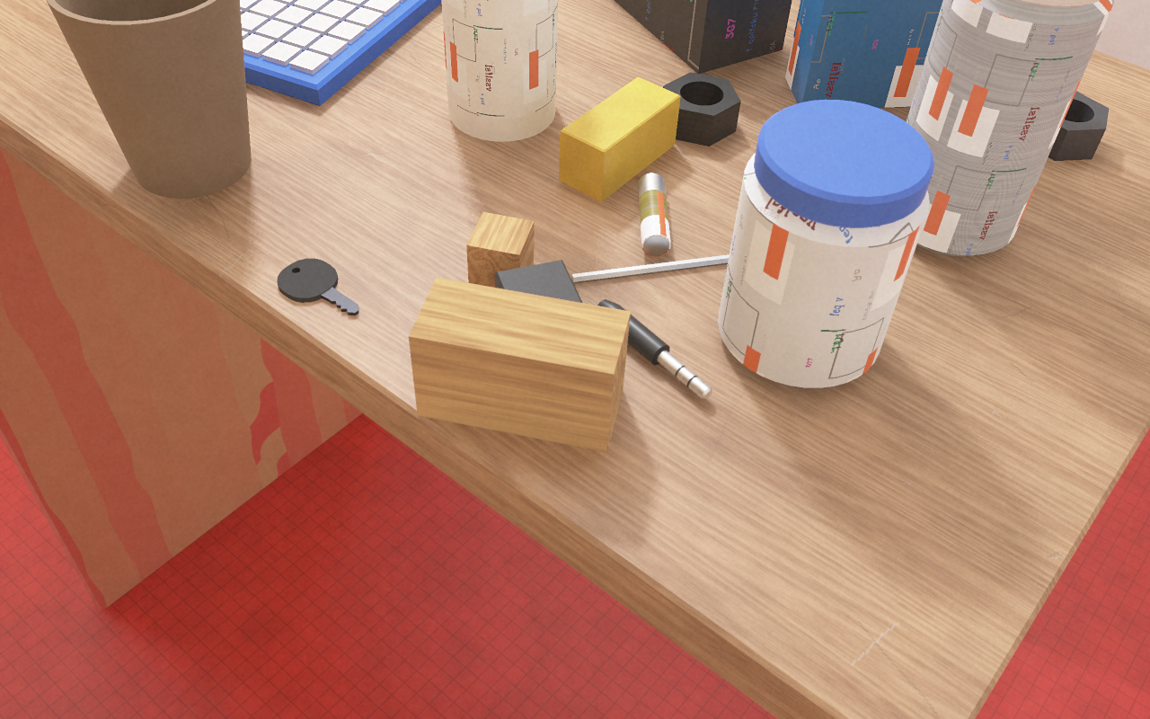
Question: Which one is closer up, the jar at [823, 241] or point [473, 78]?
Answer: It looks like the jar at [823, 241] is nearer.

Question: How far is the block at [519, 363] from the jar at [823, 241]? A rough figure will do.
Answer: Approximately 5 inches.

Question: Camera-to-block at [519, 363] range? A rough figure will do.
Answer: That's 16 inches.

